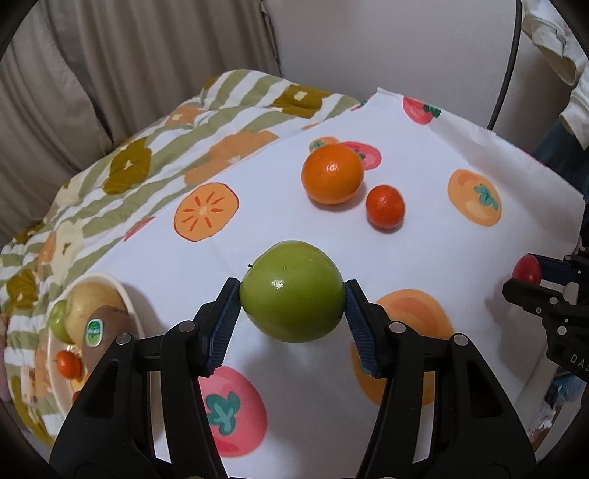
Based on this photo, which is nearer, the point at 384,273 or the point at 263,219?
the point at 384,273

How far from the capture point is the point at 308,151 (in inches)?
11.11

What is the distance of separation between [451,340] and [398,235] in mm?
139

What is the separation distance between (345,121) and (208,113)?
0.71 metres

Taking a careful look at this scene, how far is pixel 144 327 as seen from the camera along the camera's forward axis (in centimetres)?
16.8

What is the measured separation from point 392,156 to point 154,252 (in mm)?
308

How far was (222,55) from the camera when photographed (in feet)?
3.11

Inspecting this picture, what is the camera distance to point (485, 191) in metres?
0.20

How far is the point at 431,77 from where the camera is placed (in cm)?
53.2

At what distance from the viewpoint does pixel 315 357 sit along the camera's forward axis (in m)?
0.14

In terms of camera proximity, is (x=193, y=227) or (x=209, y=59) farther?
(x=209, y=59)

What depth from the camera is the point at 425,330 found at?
0.14 meters

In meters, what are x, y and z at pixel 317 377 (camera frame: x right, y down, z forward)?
(0.017, 0.108, 0.134)

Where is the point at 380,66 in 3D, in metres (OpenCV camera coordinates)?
(0.339, -0.611, 0.668)

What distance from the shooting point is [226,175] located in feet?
0.91

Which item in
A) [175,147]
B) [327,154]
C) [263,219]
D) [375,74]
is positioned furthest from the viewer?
[375,74]

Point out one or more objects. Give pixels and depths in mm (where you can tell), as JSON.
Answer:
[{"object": "tomato", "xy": [527, 268]}, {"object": "green apple", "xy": [293, 291], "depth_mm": 94}, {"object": "striped quilt", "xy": [147, 155], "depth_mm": 633}, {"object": "cream bowl", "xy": [129, 306], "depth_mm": 148}, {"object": "fruit-print cloth", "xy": [258, 236], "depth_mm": 214}, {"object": "smaller tangerine", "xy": [385, 207], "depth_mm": 179}]

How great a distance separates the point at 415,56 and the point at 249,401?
923 millimetres
